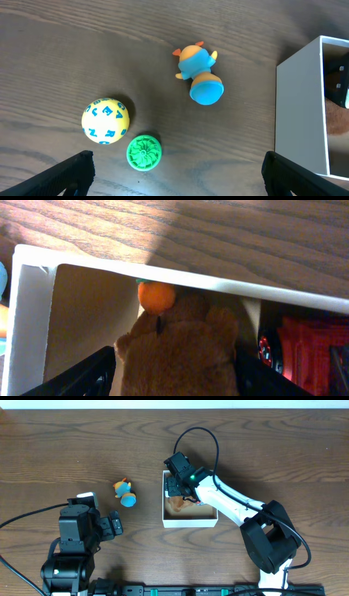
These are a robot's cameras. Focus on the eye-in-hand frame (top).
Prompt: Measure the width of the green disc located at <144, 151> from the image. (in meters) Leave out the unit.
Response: 0.052

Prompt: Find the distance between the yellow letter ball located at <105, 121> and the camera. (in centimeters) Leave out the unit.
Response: 23.2

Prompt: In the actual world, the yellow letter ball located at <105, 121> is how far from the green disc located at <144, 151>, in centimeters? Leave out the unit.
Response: 7.1

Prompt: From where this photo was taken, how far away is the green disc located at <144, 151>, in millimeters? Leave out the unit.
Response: 258

